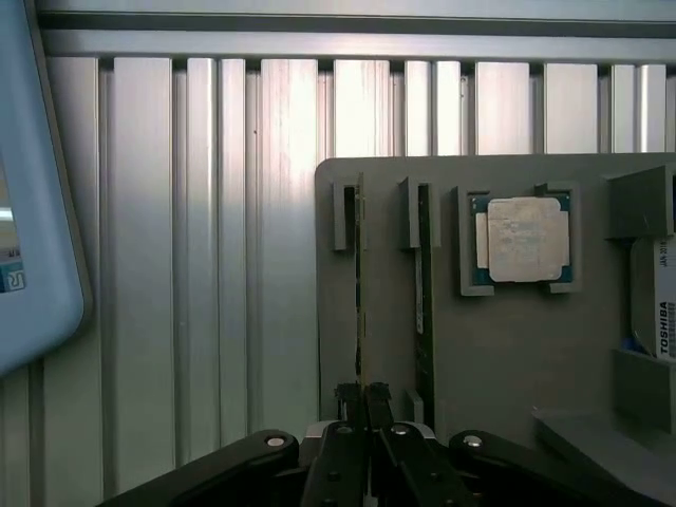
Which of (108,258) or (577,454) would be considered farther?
(108,258)

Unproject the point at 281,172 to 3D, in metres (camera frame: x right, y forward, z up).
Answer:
(-0.030, 0.227, 0.047)

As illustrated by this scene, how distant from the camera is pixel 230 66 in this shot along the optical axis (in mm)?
227

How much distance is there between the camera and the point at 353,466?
89 mm

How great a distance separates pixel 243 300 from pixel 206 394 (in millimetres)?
55

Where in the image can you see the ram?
(359, 286)

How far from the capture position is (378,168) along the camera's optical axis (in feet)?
0.72

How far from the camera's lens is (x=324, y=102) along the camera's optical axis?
230 mm

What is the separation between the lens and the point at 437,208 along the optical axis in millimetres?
198

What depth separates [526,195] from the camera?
0.22 metres

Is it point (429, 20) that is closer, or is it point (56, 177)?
point (56, 177)

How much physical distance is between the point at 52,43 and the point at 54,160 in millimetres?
76

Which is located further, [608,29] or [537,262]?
[608,29]

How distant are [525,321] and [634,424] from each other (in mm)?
84

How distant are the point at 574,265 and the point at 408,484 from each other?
174mm

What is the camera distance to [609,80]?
0.775ft

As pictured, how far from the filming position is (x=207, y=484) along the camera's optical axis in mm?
82

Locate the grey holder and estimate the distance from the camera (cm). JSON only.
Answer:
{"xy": [507, 349], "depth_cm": 22.2}

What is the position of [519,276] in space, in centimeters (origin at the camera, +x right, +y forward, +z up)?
(9.2, 20.9, -0.9)
